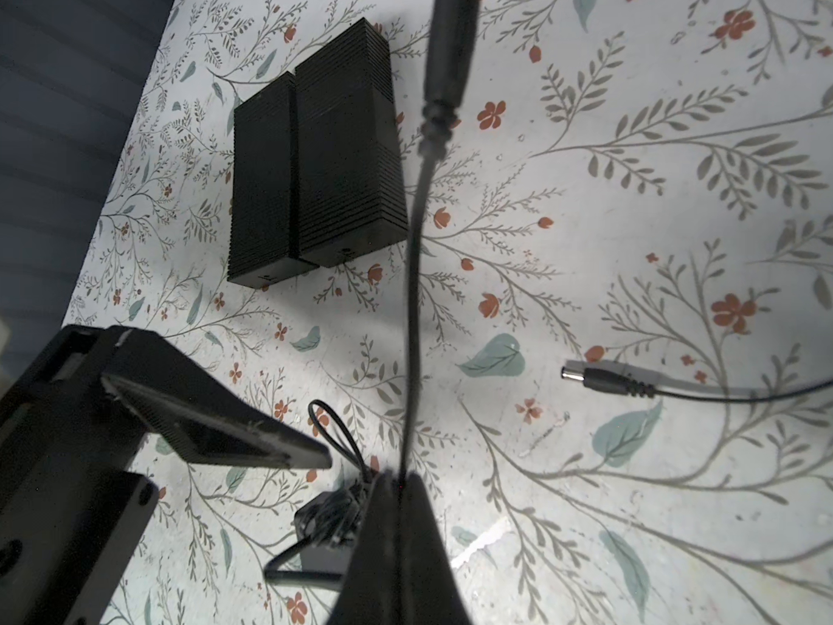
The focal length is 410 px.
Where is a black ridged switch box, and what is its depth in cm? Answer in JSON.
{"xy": [354, 220], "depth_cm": 23.5}
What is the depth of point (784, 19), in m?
0.163
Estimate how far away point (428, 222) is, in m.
0.240
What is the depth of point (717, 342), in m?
0.154
